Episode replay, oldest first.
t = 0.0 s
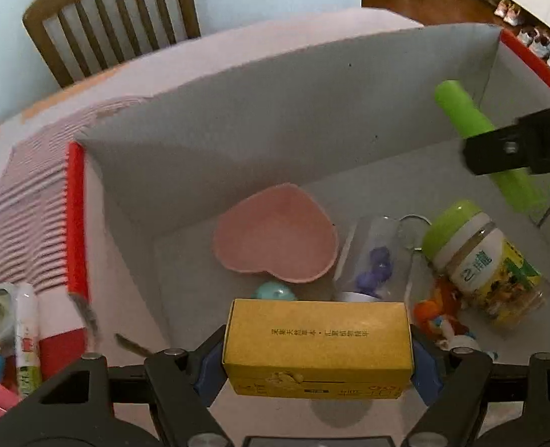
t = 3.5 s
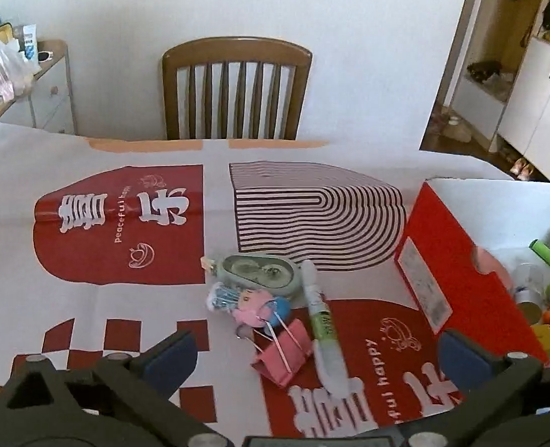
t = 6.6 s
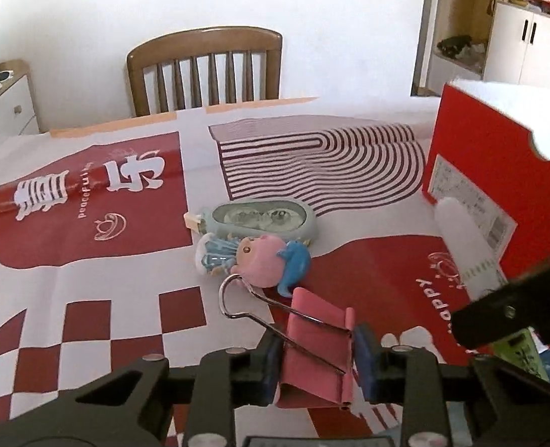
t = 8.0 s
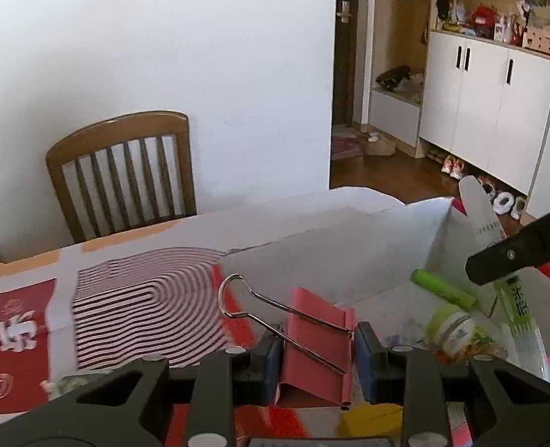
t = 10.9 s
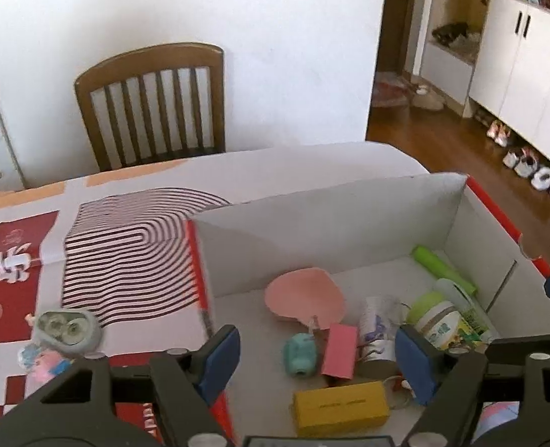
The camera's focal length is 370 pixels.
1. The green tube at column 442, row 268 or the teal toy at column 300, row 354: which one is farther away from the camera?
Of the green tube at column 442, row 268 and the teal toy at column 300, row 354, the more distant from the viewpoint is the green tube.
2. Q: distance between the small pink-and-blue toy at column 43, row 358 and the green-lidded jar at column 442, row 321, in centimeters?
The small pink-and-blue toy at column 43, row 358 and the green-lidded jar at column 442, row 321 sit about 36.0 cm from each other.
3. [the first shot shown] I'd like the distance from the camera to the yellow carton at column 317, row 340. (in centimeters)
The camera sees the yellow carton at column 317, row 340 at a depth of 12.4 cm.
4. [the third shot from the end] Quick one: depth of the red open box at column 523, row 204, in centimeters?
The red open box at column 523, row 204 is at a depth of 20.9 cm.
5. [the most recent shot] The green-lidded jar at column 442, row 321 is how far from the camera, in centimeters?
The range from the camera to the green-lidded jar at column 442, row 321 is 29.0 cm.
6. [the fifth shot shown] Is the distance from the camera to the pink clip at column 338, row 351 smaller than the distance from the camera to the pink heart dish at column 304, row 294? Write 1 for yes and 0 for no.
1
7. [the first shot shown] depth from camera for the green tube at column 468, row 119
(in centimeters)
The distance between the lens and the green tube at column 468, row 119 is 16.1 cm.
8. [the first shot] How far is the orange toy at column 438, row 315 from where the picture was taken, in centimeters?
Judging by eye, the orange toy at column 438, row 315 is 19.4 cm from the camera.
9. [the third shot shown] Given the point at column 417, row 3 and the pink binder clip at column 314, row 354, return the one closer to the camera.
Measured from the camera, the closer of the point at column 417, row 3 and the pink binder clip at column 314, row 354 is the pink binder clip at column 314, row 354.
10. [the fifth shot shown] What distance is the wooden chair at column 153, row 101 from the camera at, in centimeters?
Along the camera's viewing axis, the wooden chair at column 153, row 101 is 109.0 cm out.
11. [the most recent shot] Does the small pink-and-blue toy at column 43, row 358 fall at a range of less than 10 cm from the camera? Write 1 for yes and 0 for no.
0
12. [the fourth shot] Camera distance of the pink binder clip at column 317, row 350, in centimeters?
In camera coordinates, the pink binder clip at column 317, row 350 has a depth of 13.9 cm.
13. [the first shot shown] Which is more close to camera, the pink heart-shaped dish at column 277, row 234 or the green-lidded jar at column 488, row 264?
Comparing the pink heart-shaped dish at column 277, row 234 with the green-lidded jar at column 488, row 264, the nearer to the camera is the green-lidded jar.
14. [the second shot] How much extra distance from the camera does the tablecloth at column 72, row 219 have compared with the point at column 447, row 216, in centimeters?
The camera's distance to the tablecloth at column 72, row 219 is greater than its distance to the point at column 447, row 216 by 9.8 cm.
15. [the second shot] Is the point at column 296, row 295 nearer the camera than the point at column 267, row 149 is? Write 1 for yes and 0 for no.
1
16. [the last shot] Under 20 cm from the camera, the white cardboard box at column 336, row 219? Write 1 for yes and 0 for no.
0
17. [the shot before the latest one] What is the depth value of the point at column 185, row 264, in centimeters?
The point at column 185, row 264 appears at a camera distance of 46.7 cm.
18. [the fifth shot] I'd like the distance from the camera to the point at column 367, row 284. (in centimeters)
Seen from the camera, the point at column 367, row 284 lies at a depth of 37.6 cm.
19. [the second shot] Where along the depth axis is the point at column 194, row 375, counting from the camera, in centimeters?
In camera coordinates, the point at column 194, row 375 has a depth of 28.1 cm.
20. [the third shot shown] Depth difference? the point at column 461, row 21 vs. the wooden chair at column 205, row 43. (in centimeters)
The point at column 461, row 21 is farther from the camera than the wooden chair at column 205, row 43 by 150.5 cm.
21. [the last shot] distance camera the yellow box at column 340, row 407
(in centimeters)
The camera's distance to the yellow box at column 340, row 407 comes out to 25.1 cm.
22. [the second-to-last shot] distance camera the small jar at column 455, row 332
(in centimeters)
The image puts the small jar at column 455, row 332 at a depth of 31.0 cm.
